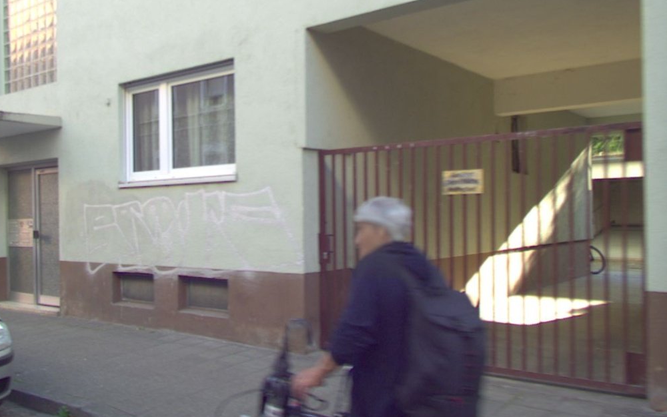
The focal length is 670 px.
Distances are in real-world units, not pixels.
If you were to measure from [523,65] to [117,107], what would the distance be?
578 cm

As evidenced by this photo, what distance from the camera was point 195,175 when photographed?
7.53 metres

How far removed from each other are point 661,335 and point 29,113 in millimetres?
8164

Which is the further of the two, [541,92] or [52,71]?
[541,92]

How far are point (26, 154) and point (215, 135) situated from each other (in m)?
3.47

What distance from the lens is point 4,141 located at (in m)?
9.59

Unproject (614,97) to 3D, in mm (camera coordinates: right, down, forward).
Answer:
(3825, -1495, 10000)

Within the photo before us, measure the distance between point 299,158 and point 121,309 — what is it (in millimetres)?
3218

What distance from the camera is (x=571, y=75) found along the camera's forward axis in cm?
1032

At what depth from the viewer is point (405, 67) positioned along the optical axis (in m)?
8.29

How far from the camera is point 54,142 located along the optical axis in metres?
8.86

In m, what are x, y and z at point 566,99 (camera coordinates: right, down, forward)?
(3.31, -1.53, 10.32)

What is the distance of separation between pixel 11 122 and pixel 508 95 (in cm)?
733

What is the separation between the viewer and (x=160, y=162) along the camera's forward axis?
8.20 metres

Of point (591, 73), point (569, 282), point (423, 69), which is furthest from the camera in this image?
point (569, 282)

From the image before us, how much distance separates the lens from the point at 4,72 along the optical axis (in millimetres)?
9846

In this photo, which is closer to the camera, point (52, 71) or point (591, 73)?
point (52, 71)

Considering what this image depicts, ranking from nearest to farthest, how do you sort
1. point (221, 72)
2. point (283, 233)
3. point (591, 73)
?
point (283, 233) → point (221, 72) → point (591, 73)

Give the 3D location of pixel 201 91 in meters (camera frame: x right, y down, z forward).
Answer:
(-1.59, -1.37, 7.86)

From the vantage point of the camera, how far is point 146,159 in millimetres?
8391

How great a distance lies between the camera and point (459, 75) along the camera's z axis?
9654 millimetres

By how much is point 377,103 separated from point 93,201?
12.5 ft
